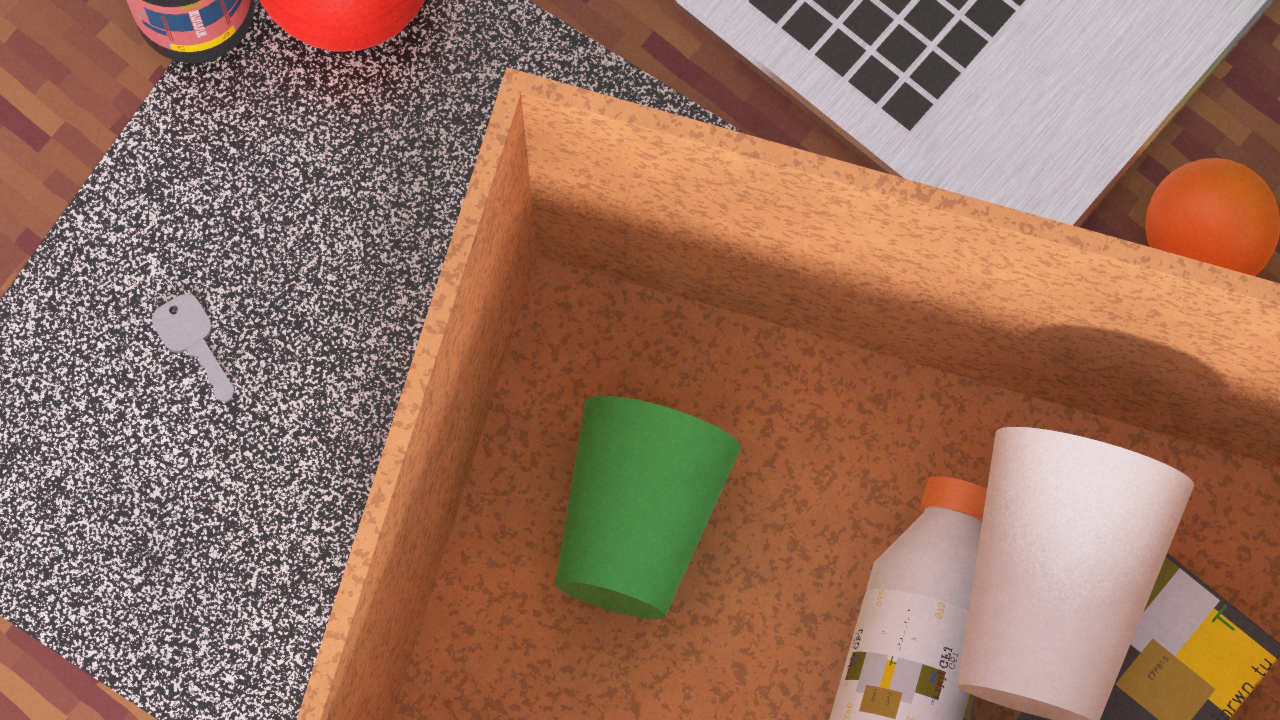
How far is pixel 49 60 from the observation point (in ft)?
4.977

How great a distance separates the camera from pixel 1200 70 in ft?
4.932

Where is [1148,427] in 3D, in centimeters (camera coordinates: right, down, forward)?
(21.7, 2.9, 146.8)

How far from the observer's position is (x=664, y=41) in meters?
1.519

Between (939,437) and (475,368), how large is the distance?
0.706ft

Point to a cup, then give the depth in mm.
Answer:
[639, 503], 1399 mm

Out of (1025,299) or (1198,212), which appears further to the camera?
(1198,212)

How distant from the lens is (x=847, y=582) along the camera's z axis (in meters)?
1.454

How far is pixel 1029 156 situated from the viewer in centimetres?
149.3

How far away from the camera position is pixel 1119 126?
1.497m

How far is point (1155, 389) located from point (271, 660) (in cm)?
38.6

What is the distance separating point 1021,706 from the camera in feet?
4.425

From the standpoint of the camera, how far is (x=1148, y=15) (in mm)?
1510

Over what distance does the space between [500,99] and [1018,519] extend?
25.8cm

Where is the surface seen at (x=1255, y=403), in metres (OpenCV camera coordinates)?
(0.249, 0.018, 1.388)

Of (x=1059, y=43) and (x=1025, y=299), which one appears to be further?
(x=1059, y=43)

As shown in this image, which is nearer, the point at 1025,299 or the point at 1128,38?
the point at 1025,299

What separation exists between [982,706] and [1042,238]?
258 millimetres

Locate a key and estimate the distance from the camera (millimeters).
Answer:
(191, 338), 1481 millimeters
